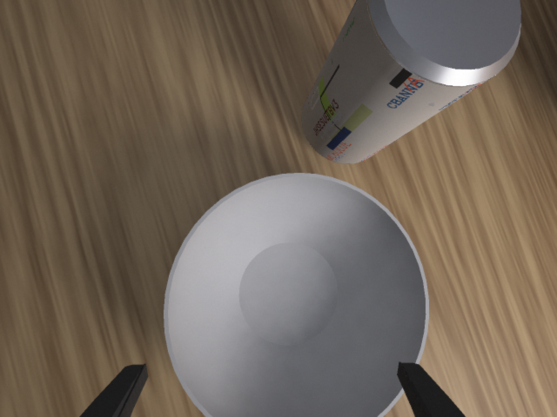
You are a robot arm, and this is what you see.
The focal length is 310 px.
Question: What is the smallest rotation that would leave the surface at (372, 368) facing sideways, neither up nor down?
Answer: 37°

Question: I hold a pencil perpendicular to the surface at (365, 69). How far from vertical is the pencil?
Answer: 90°

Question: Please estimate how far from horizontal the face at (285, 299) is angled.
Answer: 0°

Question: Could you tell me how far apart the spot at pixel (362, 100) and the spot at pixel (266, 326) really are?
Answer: 6 inches

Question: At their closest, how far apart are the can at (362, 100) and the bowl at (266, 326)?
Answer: 1 inch

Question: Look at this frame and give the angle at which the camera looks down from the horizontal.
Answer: 79°

